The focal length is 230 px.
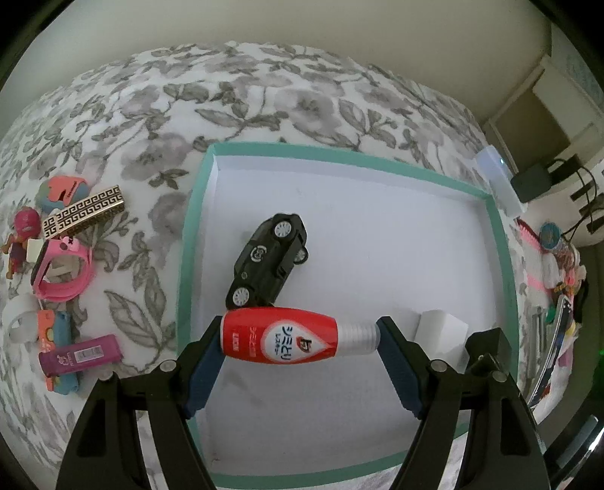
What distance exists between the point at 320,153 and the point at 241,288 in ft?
0.377

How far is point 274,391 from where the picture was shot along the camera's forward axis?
0.134 m

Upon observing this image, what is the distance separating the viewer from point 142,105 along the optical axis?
18.1cm

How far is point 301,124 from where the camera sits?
20.2cm

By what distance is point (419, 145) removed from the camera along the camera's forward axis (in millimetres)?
228

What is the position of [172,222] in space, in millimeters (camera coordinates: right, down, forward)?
(-98, -28, 156)

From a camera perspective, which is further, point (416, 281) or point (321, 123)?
point (321, 123)

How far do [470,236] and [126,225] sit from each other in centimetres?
32.8

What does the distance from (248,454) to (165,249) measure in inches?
6.33

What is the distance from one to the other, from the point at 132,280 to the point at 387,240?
7.90 inches

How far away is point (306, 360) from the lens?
0.096m

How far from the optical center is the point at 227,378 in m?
0.131

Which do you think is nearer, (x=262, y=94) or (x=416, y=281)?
(x=416, y=281)

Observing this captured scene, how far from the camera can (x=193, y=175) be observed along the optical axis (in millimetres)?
169

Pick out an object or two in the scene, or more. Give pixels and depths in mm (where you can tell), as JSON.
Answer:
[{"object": "pink watch", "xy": [64, 271]}, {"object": "purple lighter", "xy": [79, 354]}, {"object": "white block", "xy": [438, 332], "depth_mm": 135}, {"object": "clear cap", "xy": [357, 338]}, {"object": "black toy car", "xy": [268, 260], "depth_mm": 126}, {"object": "patterned gold bar", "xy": [83, 217]}]

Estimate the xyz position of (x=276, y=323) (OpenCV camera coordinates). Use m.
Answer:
(-0.010, 0.027, 0.093)

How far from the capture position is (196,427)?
0.116 meters
